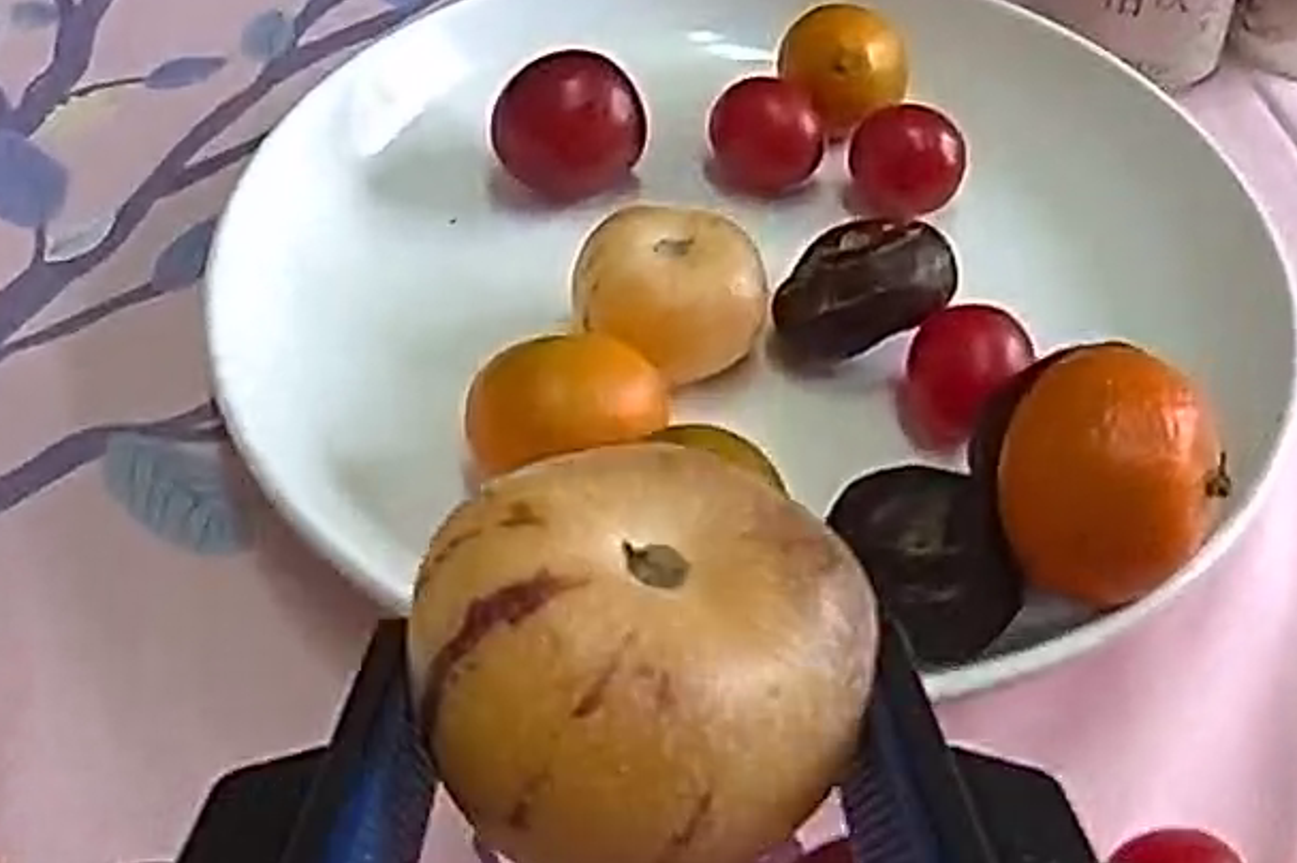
Is the 2 cm opening of the gripper too small for the red tomato @ (563, 127)?
(a) No
(b) Yes
Answer: b
If the camera stays put, does the white plate @ (372, 253) need to go right or left to end up horizontally centred?
(a) right
(b) left
Answer: a
